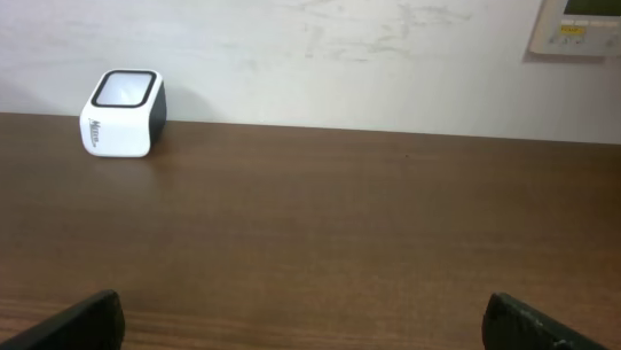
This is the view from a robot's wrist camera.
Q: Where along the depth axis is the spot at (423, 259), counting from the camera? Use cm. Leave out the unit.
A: 36.3
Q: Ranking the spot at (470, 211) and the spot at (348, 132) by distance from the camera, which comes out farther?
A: spot at (348, 132)
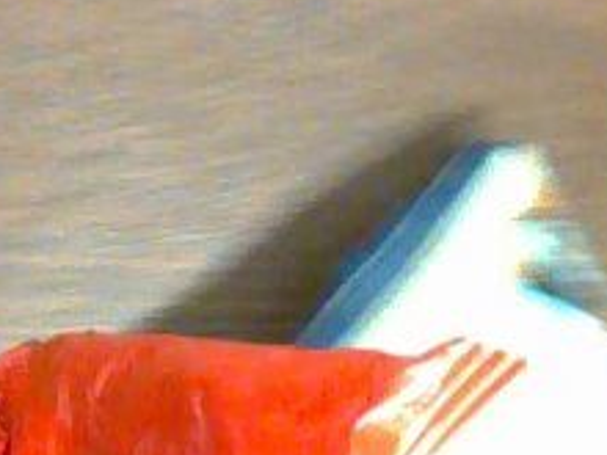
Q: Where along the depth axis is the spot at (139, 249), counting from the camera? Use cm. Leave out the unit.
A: 21.7
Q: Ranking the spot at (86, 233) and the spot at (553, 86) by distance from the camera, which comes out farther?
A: spot at (553, 86)
